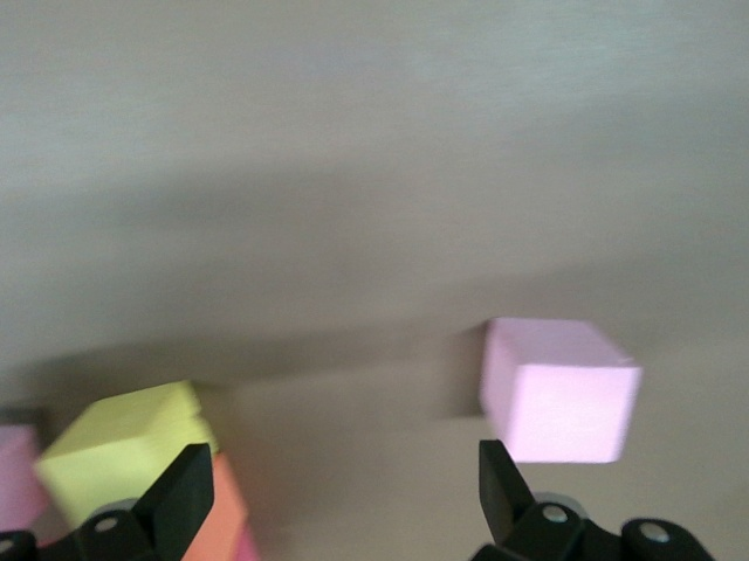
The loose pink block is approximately 9 centimetres in width.
